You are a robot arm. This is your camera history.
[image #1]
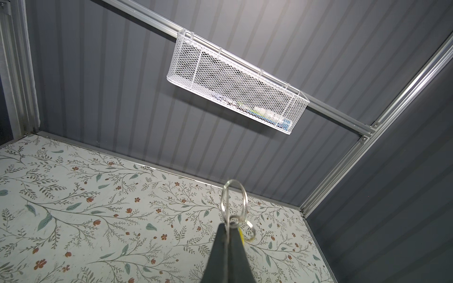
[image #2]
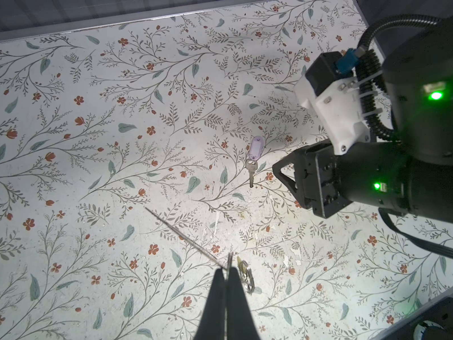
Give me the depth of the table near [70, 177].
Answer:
I'd estimate 32.4cm.
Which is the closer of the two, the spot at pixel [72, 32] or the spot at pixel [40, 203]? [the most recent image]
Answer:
I'd say the spot at pixel [40, 203].
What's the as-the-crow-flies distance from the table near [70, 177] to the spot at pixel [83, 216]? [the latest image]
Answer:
I get 6.8cm.
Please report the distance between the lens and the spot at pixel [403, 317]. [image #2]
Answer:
It's roughly 35.8cm from the lens.
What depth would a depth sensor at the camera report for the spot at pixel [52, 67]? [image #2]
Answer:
Estimated at 35.9cm.
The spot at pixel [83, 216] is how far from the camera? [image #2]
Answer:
31.4cm or so.
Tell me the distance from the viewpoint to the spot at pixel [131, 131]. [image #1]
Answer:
The depth is 60.0cm.
